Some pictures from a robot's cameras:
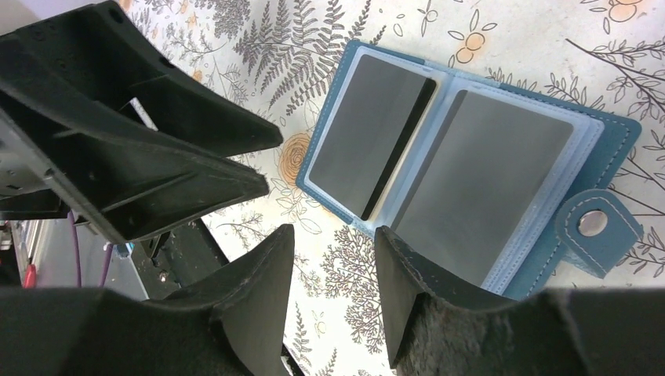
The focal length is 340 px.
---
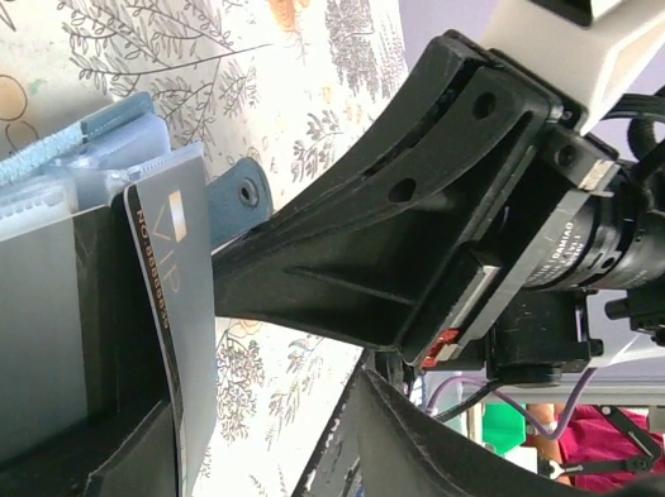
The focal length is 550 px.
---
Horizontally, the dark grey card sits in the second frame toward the left.
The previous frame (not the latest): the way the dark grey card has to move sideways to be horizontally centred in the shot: left.
